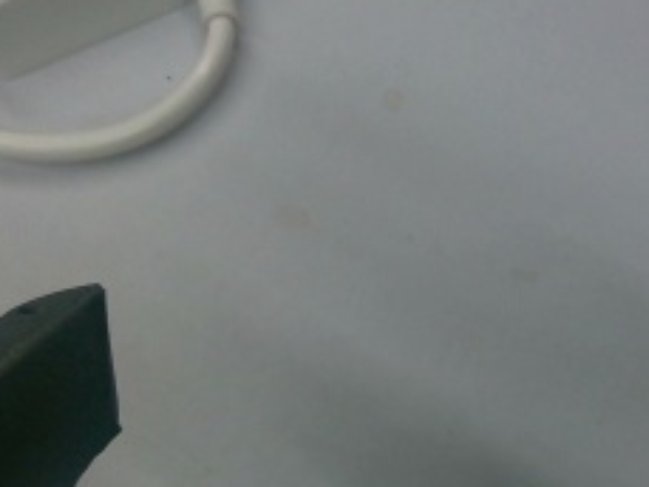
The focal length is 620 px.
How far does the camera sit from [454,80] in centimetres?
16.6

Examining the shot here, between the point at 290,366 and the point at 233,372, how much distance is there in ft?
0.043

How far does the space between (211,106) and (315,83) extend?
0.095 feet

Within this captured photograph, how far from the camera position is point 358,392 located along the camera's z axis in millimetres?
138

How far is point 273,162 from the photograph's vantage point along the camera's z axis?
0.528ft

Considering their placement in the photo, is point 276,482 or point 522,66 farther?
point 522,66

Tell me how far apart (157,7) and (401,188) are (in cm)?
8.7

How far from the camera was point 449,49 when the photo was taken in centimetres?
17.0

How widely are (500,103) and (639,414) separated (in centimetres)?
8.5

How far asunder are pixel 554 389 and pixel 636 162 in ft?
0.207

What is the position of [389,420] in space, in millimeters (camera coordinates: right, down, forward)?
(15, 40, 136)

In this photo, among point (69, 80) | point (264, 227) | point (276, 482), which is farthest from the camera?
point (69, 80)

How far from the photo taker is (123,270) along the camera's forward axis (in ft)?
0.502

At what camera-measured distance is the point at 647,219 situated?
0.486 feet

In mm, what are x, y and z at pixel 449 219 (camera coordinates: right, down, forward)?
(31, -6, 152)

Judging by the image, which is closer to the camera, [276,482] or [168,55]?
[276,482]

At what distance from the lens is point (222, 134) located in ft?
0.542

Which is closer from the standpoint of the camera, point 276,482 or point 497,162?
point 276,482

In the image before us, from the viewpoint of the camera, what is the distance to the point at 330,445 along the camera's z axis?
13.4 centimetres

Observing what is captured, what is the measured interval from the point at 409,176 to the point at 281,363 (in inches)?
2.23

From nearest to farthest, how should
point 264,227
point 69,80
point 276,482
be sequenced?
point 276,482
point 264,227
point 69,80

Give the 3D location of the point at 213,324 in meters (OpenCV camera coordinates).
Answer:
(-0.026, 0.019, 0.146)

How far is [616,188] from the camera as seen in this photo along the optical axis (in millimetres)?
152
